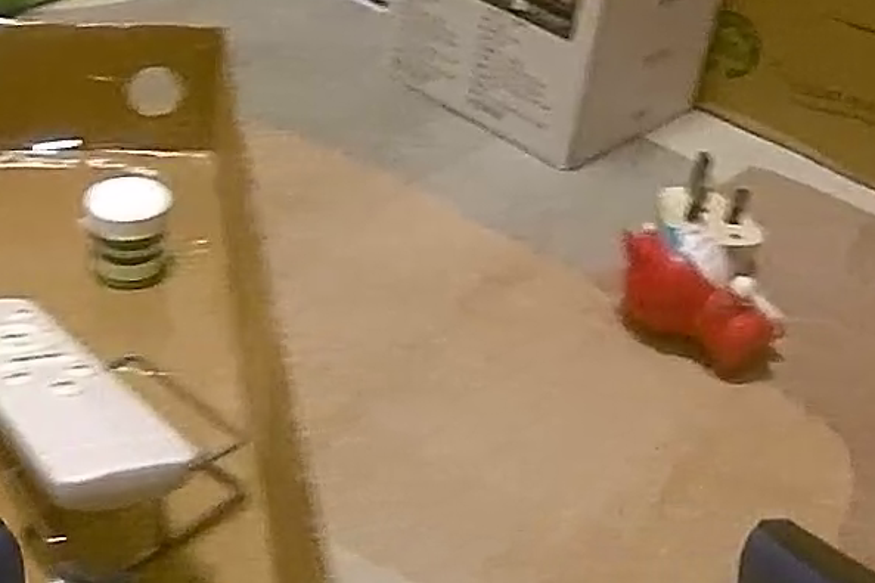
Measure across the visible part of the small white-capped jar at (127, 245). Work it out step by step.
Physical size ≈ 4.5 cm
Edges: (127, 173), (127, 290)
Apparent size = 290 - 173 = 117 px
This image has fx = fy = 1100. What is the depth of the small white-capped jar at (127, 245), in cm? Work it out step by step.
Distance from the camera = focal length · physical size / apparent size = 1100 · 4.5 / 117 = 42.3 cm
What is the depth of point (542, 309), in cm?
44.6
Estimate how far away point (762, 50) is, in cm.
59.0
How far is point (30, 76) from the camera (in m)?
0.467
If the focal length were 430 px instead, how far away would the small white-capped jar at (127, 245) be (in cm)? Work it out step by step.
Distance from the camera = focal length · physical size / apparent size = 430 · 4.5 / 117 = 16.5 cm
